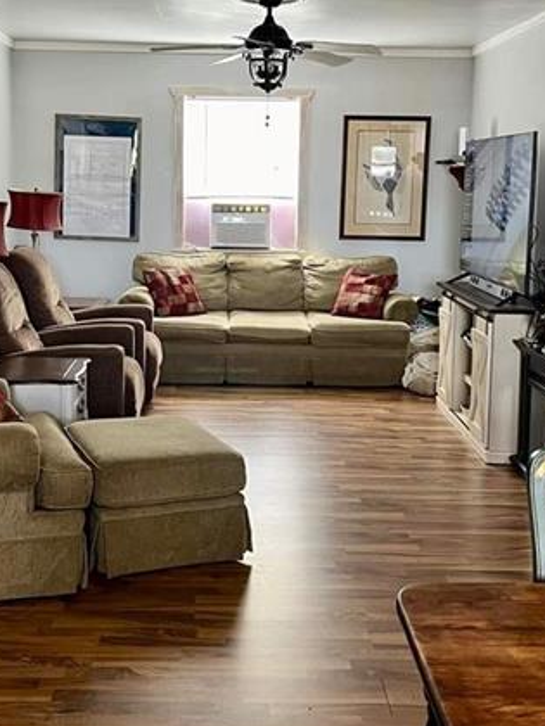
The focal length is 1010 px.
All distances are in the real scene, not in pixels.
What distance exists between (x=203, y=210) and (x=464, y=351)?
2.84m

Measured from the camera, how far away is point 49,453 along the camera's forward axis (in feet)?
12.1

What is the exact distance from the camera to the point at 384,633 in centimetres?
347

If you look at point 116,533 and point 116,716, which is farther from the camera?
point 116,533

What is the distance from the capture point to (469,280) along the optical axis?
6.75 metres

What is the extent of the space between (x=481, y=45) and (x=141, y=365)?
3.73 meters

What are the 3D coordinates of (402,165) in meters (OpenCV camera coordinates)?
(1.06, -1.62, 8.16)

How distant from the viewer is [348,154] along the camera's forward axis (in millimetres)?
8120

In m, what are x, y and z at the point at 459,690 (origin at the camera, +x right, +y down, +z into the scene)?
(0.29, 0.51, 1.63)

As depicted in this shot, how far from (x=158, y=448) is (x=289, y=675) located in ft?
3.56

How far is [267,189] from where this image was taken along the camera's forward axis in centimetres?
828

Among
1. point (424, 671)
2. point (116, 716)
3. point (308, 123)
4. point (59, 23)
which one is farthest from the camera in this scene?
point (308, 123)

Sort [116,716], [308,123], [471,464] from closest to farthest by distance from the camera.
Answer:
[116,716] < [471,464] < [308,123]

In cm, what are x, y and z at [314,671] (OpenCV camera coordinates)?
(13, 94, 320)

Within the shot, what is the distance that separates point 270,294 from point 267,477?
119 inches

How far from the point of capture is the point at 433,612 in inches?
74.7

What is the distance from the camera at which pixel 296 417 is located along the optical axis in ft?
21.3

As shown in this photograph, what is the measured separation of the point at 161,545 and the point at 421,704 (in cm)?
124

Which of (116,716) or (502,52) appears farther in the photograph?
(502,52)

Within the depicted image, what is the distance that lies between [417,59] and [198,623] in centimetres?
575

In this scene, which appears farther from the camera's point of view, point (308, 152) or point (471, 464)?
point (308, 152)

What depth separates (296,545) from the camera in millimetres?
4244

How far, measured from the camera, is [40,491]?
3589 millimetres
